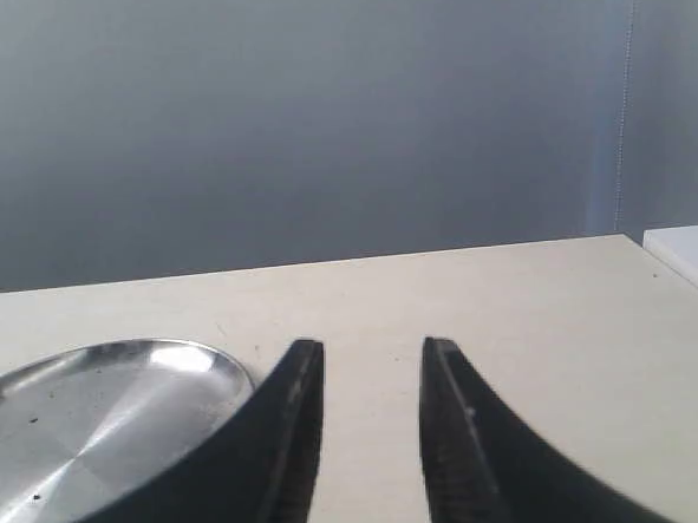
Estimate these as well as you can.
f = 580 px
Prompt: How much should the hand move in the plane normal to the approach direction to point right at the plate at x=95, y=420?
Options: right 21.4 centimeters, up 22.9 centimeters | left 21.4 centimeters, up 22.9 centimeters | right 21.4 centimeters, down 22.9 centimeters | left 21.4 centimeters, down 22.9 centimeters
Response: left 21.4 centimeters, down 22.9 centimeters

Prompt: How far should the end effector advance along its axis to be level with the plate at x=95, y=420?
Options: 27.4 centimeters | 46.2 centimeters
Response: 27.4 centimeters

